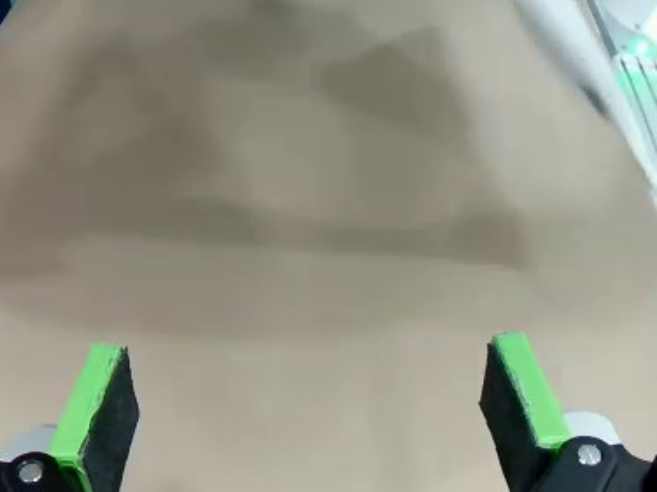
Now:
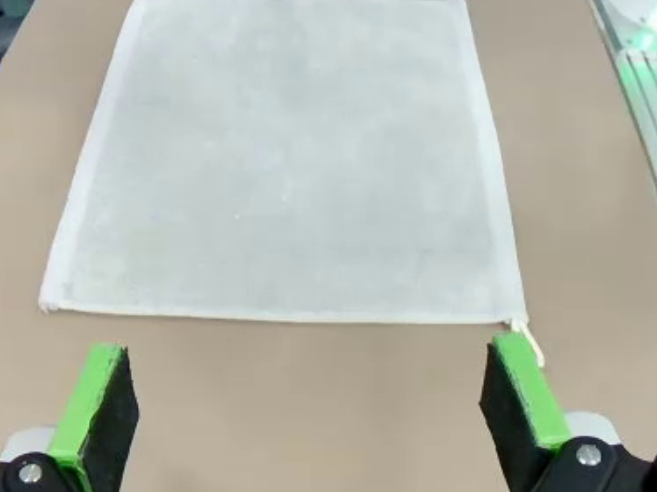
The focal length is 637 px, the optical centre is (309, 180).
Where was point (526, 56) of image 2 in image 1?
[524, 50]
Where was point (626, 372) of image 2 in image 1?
[624, 361]
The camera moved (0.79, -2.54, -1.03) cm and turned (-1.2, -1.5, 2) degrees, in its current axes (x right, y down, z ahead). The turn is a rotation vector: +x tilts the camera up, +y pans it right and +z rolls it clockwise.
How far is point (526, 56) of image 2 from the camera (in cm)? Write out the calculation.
In image 1: (524, 50)
Lens distortion: too large to triangulate
Depth: about 57.5 cm
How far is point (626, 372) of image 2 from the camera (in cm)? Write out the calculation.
In image 1: (624, 361)
Lens distortion: too large to triangulate
Depth: about 39.0 cm
